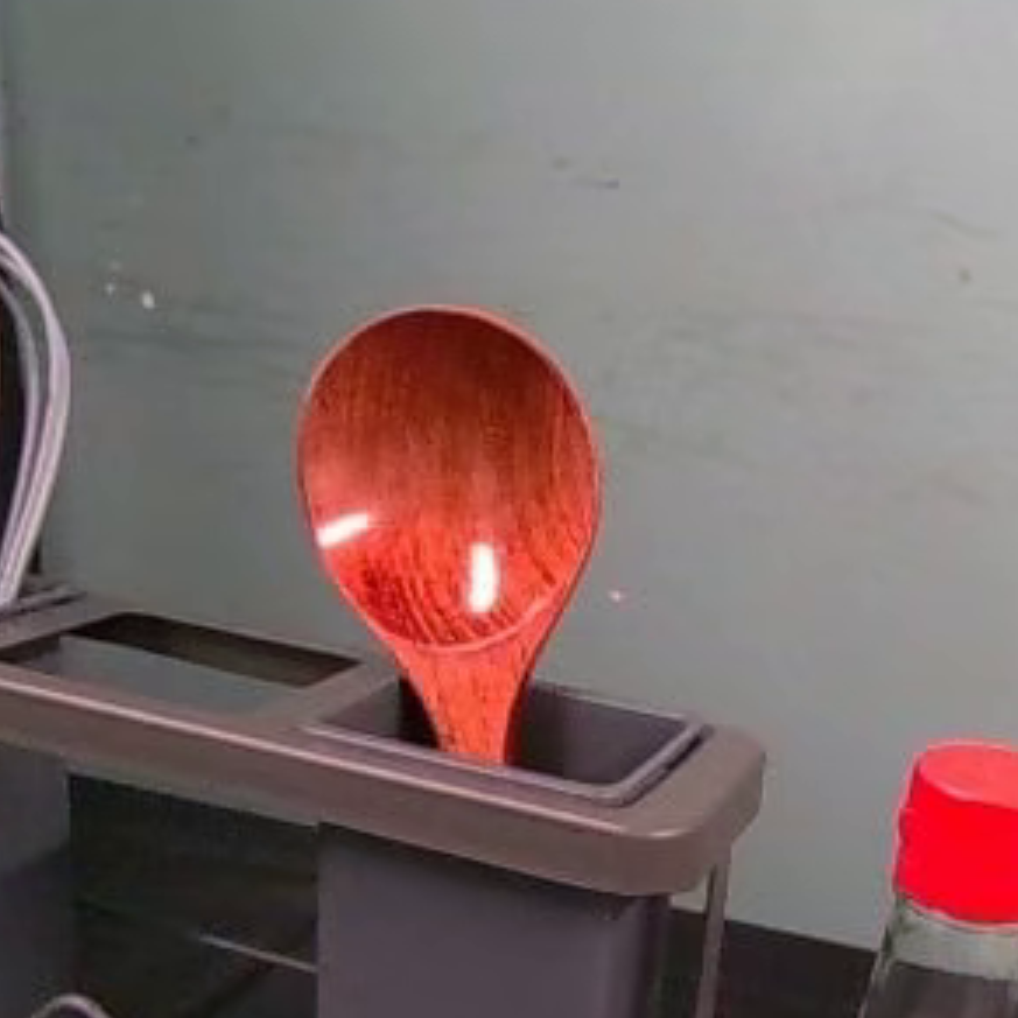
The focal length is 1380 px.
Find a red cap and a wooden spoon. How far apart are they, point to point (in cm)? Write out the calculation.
Red cap: at (988, 827), depth ≈ 22.5 cm
Wooden spoon: at (449, 470), depth ≈ 28.1 cm
Gap across the image ≈ 11.9 cm
Depth gap = 28.1 - 22.5 = 5.6 cm
Distance = √(gap across the image² + depth gap²) = √(11.9² + 5.6²) = 13.2 cm
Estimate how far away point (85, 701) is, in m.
0.25
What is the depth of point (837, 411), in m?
0.77
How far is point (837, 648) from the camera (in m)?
0.81
